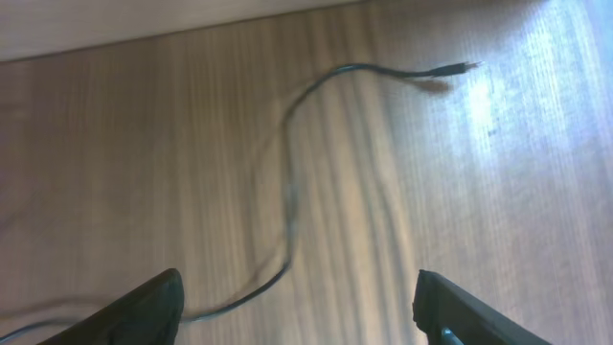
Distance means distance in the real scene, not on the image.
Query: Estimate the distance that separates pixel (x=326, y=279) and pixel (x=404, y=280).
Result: 49 millimeters or so.
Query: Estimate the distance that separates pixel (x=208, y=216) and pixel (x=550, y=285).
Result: 216 millimeters or so.
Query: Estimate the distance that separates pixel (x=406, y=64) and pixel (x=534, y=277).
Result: 155 millimeters or so.
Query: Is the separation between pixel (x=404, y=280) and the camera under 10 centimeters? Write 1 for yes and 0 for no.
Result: 0
